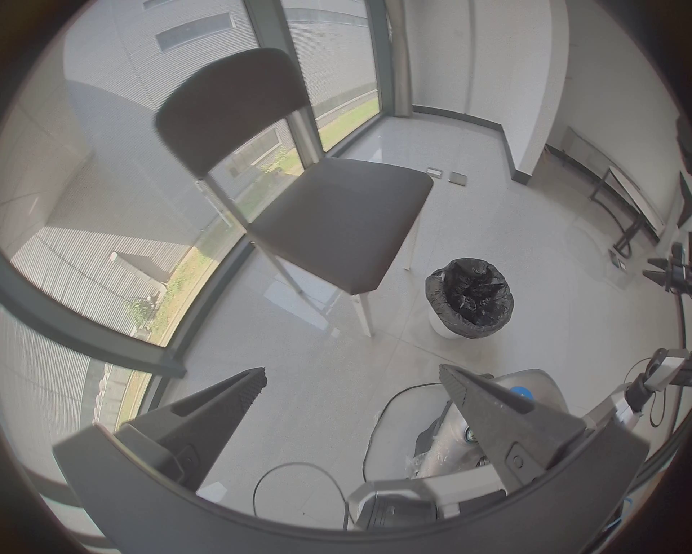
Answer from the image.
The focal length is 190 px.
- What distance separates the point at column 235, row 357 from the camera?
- The point at column 235, row 357 has a depth from the camera of 0.763 meters.
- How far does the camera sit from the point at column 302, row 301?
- The distance from the camera to the point at column 302, row 301 is 0.907 meters.
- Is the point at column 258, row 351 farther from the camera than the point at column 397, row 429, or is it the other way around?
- Of the point at column 258, row 351 and the point at column 397, row 429, the more remote from the camera is the point at column 258, row 351.
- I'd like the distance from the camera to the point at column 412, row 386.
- Looking through the camera, the point at column 412, row 386 is about 0.605 meters away.
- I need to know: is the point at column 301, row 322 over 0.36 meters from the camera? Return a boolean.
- True
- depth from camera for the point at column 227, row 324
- The range from the camera to the point at column 227, row 324 is 0.876 meters.
